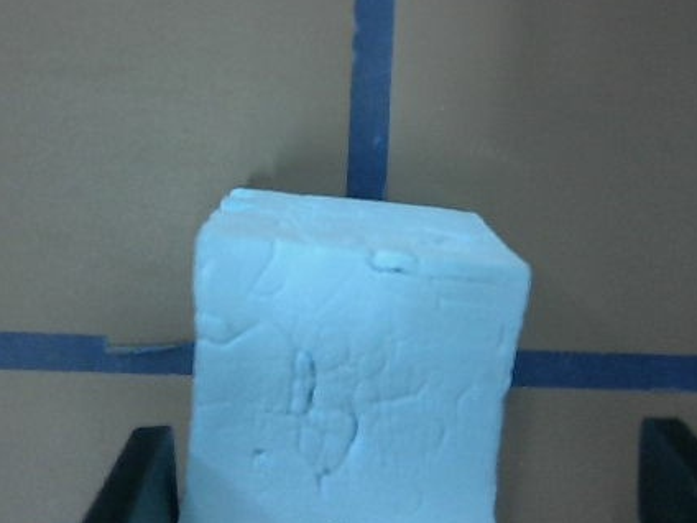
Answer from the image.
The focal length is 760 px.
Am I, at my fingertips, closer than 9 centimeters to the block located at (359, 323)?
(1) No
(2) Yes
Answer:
(2)
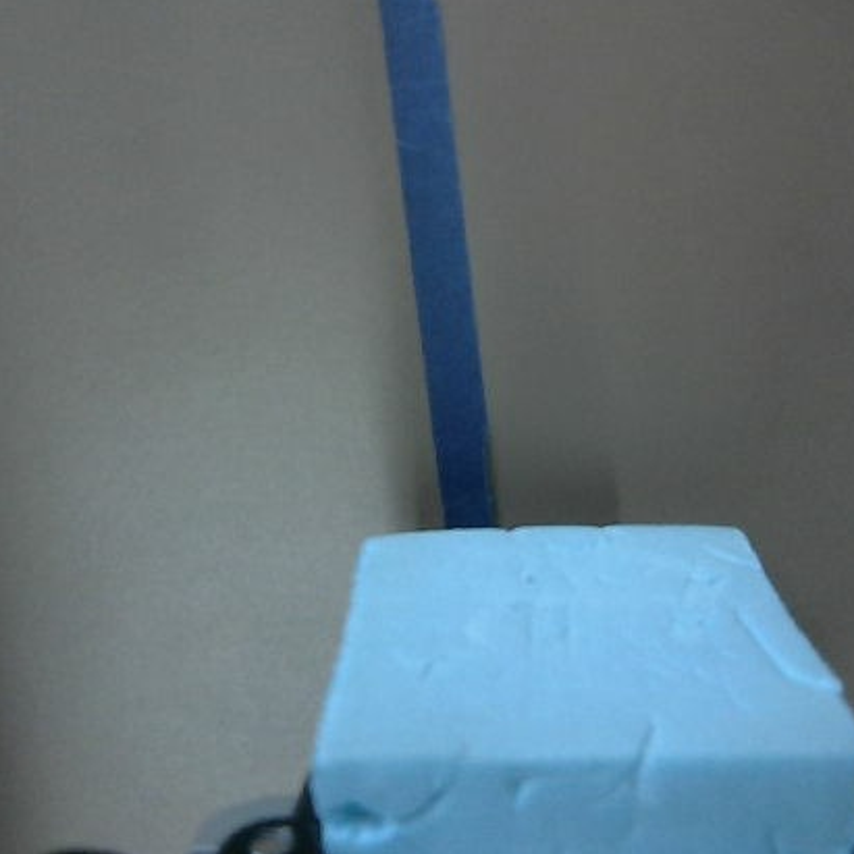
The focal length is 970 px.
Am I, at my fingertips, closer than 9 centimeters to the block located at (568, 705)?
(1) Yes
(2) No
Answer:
(1)
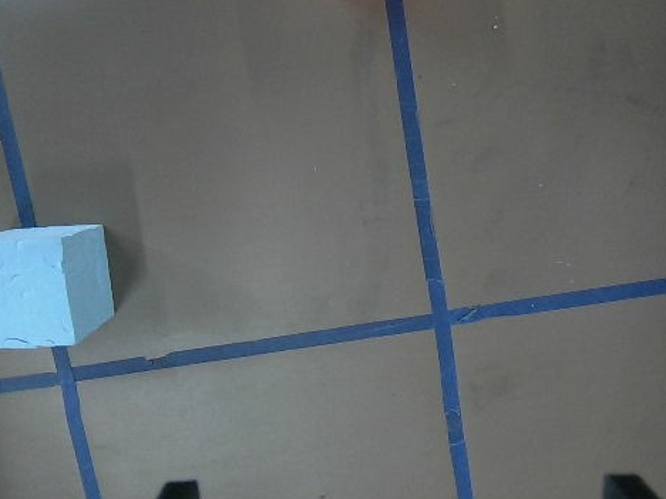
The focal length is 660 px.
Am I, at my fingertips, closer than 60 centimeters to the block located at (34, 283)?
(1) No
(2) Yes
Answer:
(2)
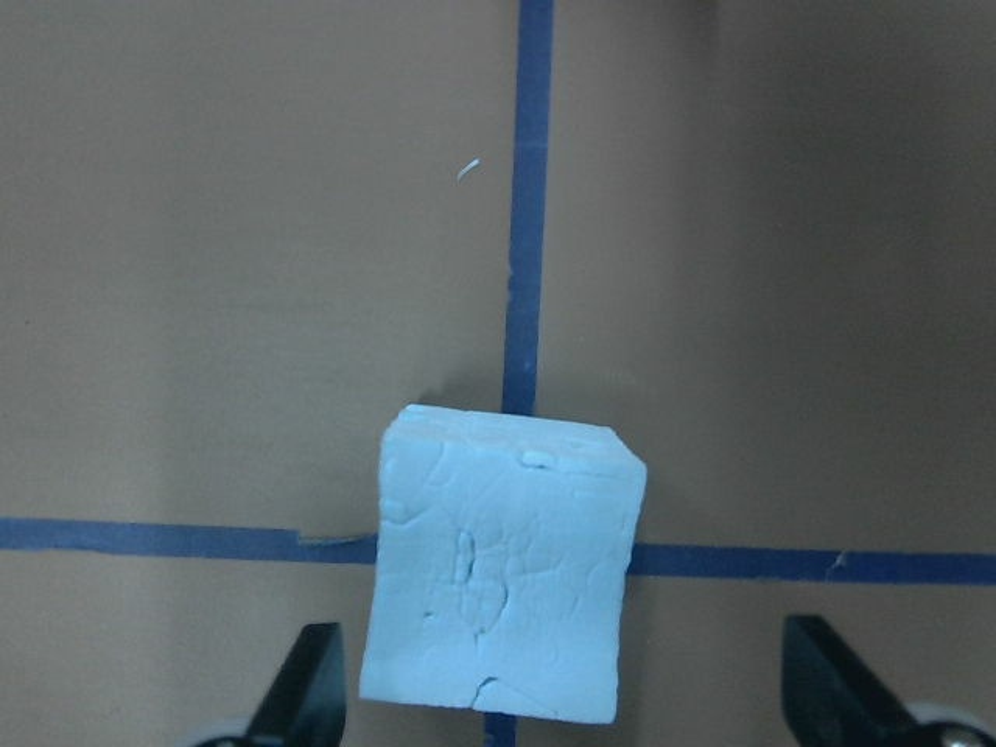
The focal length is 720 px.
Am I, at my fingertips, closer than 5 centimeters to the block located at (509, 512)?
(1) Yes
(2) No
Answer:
(1)
